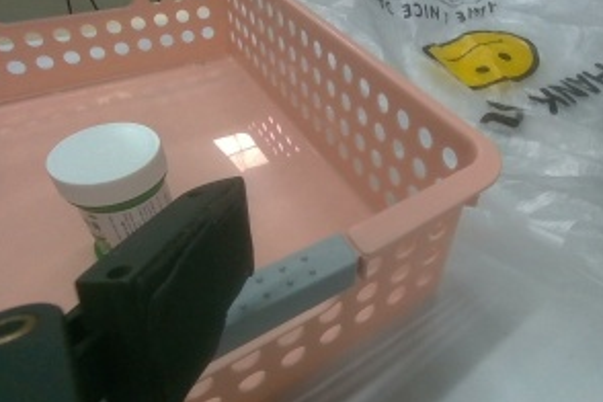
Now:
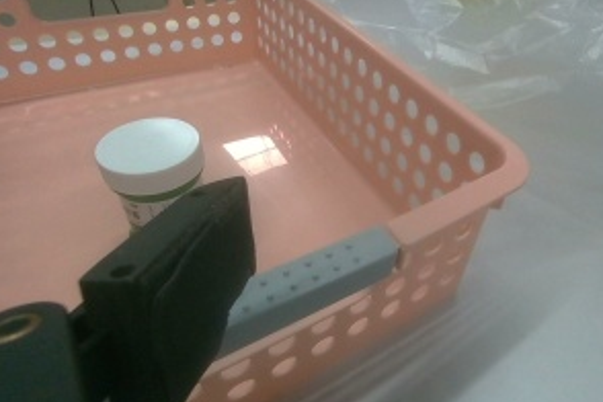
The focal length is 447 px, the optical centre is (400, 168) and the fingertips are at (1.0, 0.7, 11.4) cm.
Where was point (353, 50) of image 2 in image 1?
[322, 43]
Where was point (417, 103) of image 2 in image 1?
[388, 98]
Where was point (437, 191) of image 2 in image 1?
[413, 188]
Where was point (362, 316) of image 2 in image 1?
[333, 324]
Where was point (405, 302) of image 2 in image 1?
[380, 306]
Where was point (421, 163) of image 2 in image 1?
[395, 159]
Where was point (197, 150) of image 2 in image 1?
[157, 157]
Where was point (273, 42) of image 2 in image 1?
[245, 36]
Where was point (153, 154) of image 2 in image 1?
[109, 163]
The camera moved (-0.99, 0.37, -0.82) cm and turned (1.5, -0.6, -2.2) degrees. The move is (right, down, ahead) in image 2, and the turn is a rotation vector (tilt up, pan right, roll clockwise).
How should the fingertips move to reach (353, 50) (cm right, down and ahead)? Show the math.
Same point in image 1: (322, 43)
Lens distortion: small
Corrected for the turn = (322, 43) rotated by (-1.5, 0.6, 2.2) degrees = (332, 53)
Shift in x = 332 − 353 = -21 px
Pixels from centre = 332 − 400 = -68 px
Depth = (focal length × move right − pixels from centre × move ahead) / shift = (447 × (-0.99) − (-68) × (-0.82)) / (-21) = (-442.53 − 55.76) / (-21) = -498.29 / (-21) = 23.7 cm
Right of the camera = (x − centre x) × depth / focal length = (353 − 400) × 23.7 / 447 = -2.5 cm
Down from the camera = (y − centre y) × depth / focal length = (50 − 168) × 23.7 / 447 = -6.3 cm
From the fingertips = (right, down, depth) − fingertips = (-2.5, -6.3, 23.7) − (1.0, 0.7, 11.4) = (-3.5, -7.0, 12.3) cm
Would the fingertips close on that exact spot? no
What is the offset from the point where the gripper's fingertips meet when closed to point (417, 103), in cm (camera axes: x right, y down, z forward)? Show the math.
Same point in image 1: (388, 98)
Lens distortion: small
Corrected for the turn = (388, 98) rotated by (-1.5, 0.6, 2.2) degrees = (395, 110)
Shift in x = 395 − 417 = -22 px
Pixels from centre = 395 − 400 = -5 px
Depth = (focal length × move right − pixels from centre × move ahead) / shift = (447 × (-0.99) − (-5) × (-0.82)) / (-22) = (-442.53 − 4.1) / (-22) = -446.63 / (-22) = 20.3 cm
Right of the camera = (x − centre x) × depth / focal length = (417 − 400) × 20.3 / 447 = 0.8 cm
Down from the camera = (y − centre y) × depth / focal length = (103 − 168) × 20.3 / 447 = -3.0 cm
From the fingertips = (right, down, depth) − fingertips = (0.8, -3.0, 20.3) − (1.0, 0.7, 11.4) = (-0.2, -3.7, 8.9) cm
Would the fingertips close on that exact spot? no
